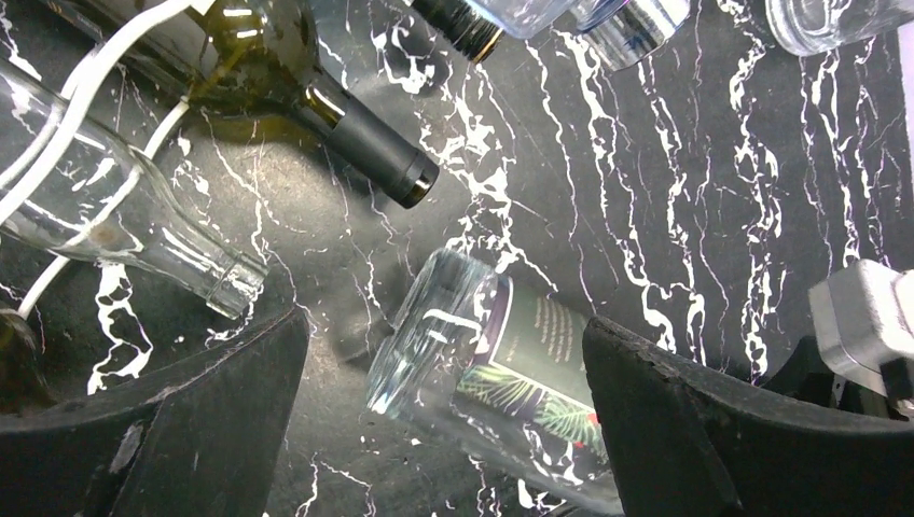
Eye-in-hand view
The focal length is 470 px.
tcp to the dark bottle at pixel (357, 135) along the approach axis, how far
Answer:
Looks like 0.107 metres.
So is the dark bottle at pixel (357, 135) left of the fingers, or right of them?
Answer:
Left, no doubt.
